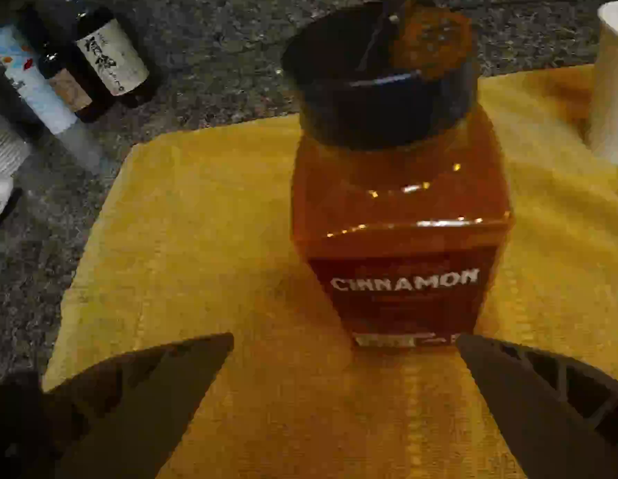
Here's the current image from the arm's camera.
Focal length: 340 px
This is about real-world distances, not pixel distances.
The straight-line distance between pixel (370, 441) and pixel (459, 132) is 16.3 centimetres.
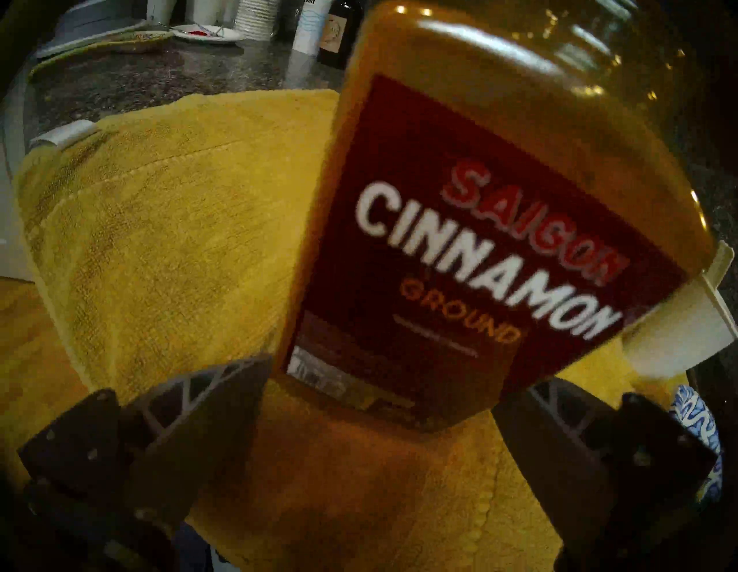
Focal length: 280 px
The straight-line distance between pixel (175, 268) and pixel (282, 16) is 76.0 centimetres.
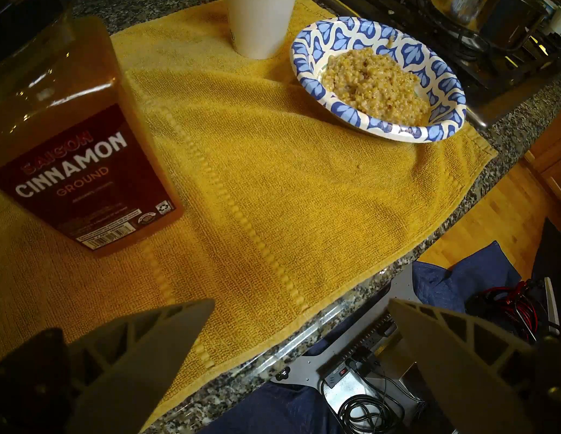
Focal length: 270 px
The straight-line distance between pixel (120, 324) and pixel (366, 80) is 28.2 centimetres.
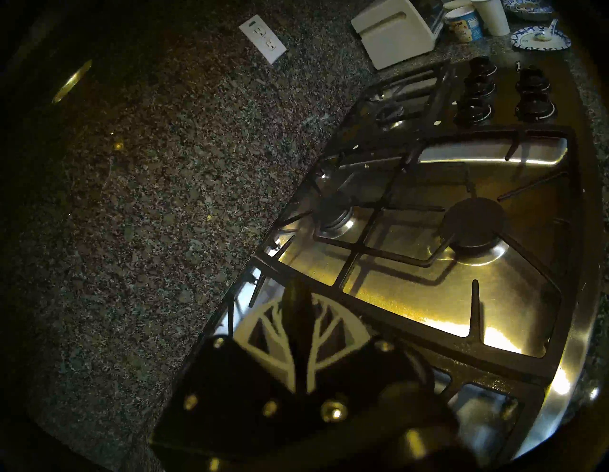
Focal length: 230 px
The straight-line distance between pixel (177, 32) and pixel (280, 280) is 52.5 centimetres.
